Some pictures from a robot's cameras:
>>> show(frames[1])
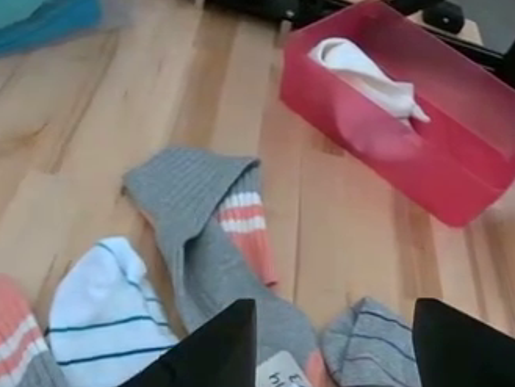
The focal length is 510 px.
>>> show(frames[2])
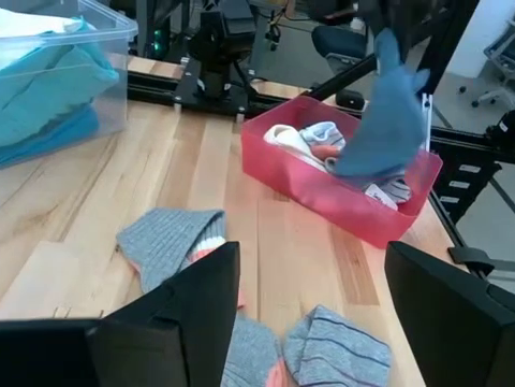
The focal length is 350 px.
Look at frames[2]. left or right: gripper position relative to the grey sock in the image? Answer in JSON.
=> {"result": "right"}
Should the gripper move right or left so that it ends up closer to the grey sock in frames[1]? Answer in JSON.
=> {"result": "right"}
